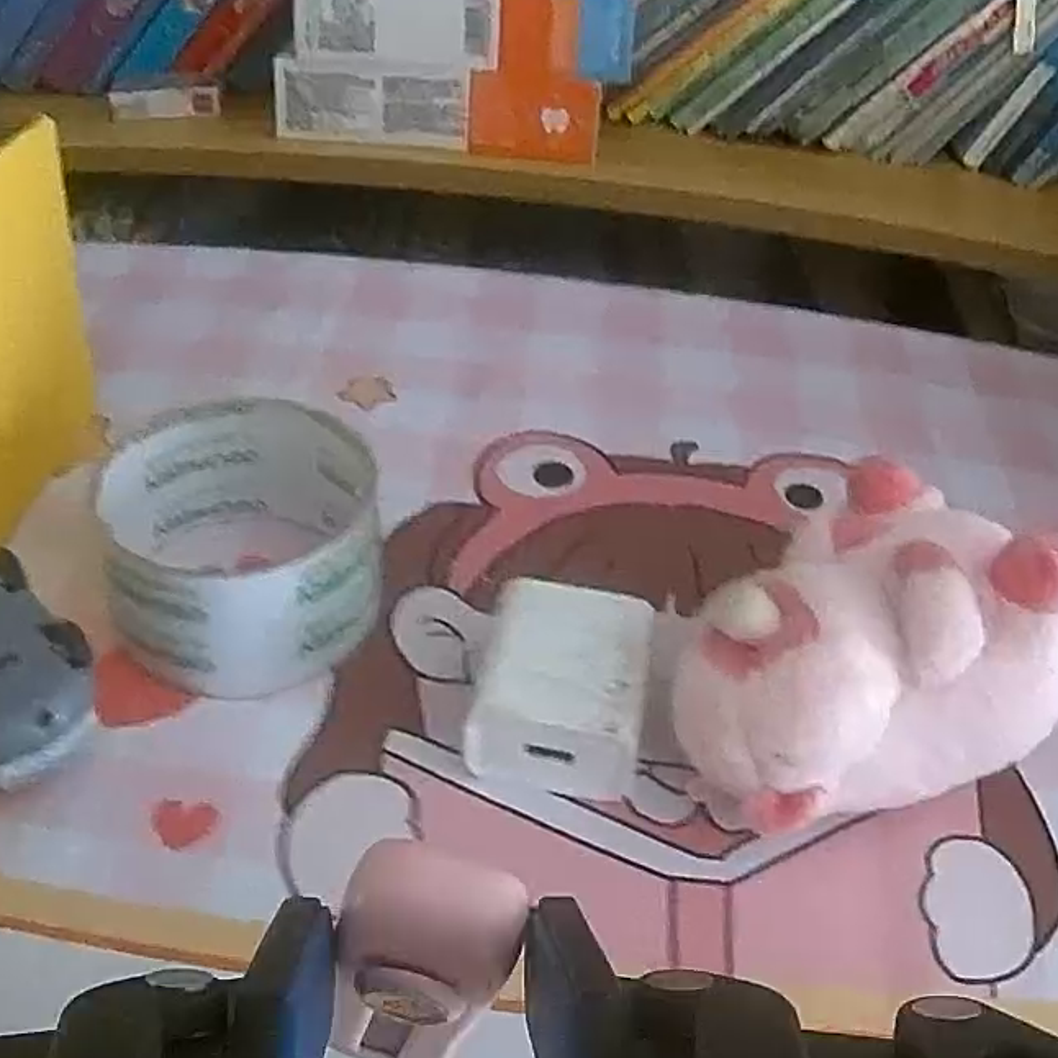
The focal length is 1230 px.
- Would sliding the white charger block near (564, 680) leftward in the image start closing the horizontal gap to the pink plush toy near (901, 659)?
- no
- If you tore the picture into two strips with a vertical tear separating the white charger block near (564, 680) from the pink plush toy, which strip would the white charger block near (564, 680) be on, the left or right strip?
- left
